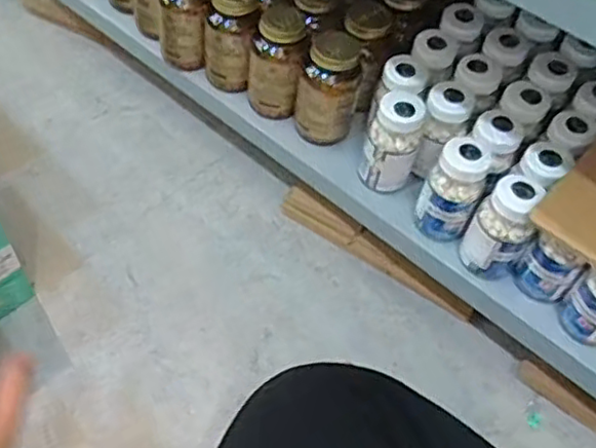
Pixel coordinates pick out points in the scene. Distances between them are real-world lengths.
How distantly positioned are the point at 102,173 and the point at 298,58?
12.14 inches

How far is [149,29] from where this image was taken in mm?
772

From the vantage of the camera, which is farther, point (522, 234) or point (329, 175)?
point (329, 175)

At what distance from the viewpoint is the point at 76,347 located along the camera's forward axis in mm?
691

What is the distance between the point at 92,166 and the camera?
0.84m

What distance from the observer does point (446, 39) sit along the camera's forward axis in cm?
67.3

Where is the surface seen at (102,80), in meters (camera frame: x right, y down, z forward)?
(-0.269, -0.197, 0.911)

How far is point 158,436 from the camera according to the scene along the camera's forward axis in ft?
2.14

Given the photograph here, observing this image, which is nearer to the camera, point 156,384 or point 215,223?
point 156,384

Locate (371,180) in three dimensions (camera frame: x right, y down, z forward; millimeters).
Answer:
(73, -43, 675)

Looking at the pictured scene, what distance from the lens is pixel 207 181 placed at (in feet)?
2.72

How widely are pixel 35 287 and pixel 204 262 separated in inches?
7.40

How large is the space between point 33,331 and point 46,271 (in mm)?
74

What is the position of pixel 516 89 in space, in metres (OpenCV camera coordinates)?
(0.202, -0.124, 0.636)

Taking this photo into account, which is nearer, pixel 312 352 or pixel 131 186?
pixel 312 352

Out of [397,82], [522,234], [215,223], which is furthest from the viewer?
[215,223]

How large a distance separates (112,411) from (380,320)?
0.29 meters

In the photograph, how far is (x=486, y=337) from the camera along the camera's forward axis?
0.73m

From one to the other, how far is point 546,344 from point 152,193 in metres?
0.47

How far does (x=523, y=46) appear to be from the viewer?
65.8 cm

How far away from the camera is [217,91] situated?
2.444ft

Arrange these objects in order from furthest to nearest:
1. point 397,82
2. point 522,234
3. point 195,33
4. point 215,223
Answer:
1. point 215,223
2. point 195,33
3. point 397,82
4. point 522,234

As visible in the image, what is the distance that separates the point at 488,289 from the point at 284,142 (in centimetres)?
25.5
